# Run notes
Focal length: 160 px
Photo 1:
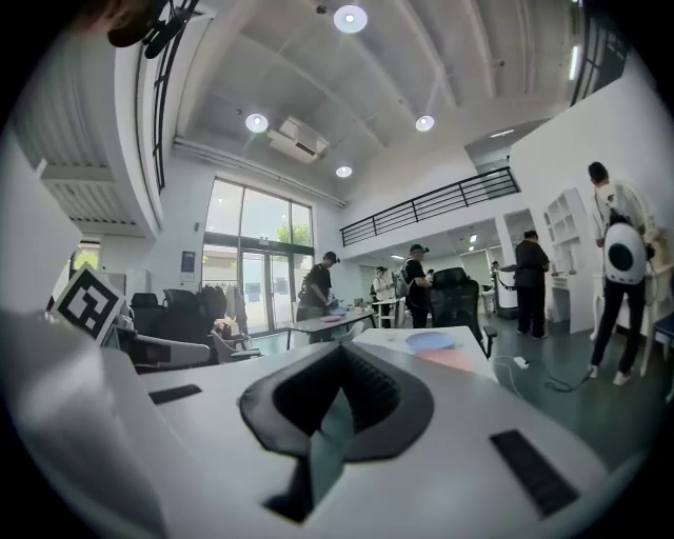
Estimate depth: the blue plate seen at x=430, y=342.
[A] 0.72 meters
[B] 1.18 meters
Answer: A
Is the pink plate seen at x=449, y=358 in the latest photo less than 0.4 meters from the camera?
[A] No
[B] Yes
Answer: A
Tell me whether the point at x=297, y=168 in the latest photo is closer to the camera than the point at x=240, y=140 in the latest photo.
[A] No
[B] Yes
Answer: A
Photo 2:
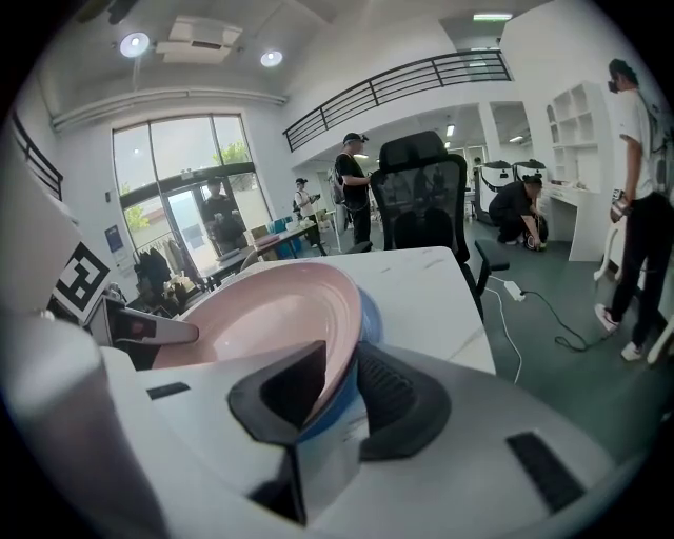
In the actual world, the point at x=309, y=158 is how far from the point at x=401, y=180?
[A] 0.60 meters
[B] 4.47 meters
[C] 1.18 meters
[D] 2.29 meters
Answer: B
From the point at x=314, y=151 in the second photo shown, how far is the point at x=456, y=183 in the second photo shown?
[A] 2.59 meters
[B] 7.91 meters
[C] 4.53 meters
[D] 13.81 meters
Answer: C
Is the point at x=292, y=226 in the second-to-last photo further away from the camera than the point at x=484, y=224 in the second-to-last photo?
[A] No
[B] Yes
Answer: B
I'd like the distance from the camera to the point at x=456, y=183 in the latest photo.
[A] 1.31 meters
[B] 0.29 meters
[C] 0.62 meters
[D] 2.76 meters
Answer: C
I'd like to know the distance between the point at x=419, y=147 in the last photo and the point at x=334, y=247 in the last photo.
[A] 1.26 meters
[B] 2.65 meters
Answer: B
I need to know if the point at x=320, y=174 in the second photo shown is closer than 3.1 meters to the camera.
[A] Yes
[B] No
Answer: B
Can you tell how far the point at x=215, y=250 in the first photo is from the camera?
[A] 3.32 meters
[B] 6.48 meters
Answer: A
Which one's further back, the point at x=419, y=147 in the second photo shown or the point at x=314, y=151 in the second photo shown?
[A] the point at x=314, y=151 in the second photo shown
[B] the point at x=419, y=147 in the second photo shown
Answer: A
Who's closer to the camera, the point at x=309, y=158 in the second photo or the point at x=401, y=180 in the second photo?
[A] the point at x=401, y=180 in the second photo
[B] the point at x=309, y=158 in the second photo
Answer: A
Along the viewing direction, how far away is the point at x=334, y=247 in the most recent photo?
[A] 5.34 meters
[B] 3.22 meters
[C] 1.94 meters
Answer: B
